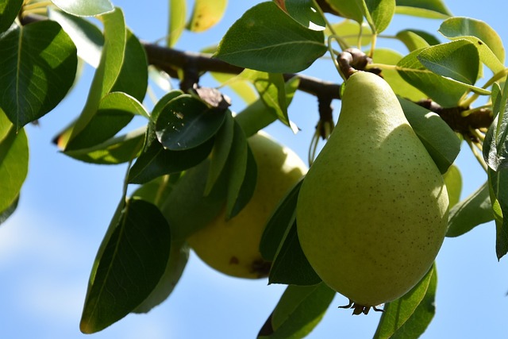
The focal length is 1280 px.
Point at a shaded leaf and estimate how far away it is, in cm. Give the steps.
Location: (127, 266)
Edges: (90, 333), (155, 207)
Apparent size = √((155 - 90)² + (333 - 207)²) = 142 px
True size ≈ 7.0 cm
Depth = focal length · true size / apparent size = 1280 · 7.0 / 142 = 63.1 cm
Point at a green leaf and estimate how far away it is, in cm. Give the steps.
Location: (104, 68)
Edges: (69, 149), (121, 13)
Apparent size = √((121 - 69)² + (149 - 13)²) = 146 px
True size ≈ 6.9 cm
Depth = focal length · true size / apparent size = 1280 · 6.9 / 146 = 60.5 cm
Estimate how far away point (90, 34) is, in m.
0.637
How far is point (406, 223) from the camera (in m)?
0.509
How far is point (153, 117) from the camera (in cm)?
59.7
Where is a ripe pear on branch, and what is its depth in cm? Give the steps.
Location: (371, 200)
Edges: (366, 312), (373, 74)
Apparent size = √((373 - 366)² + (312 - 74)²) = 238 px
True size ≈ 9.6 cm
Depth = focal length · true size / apparent size = 1280 · 9.6 / 238 = 51.6 cm
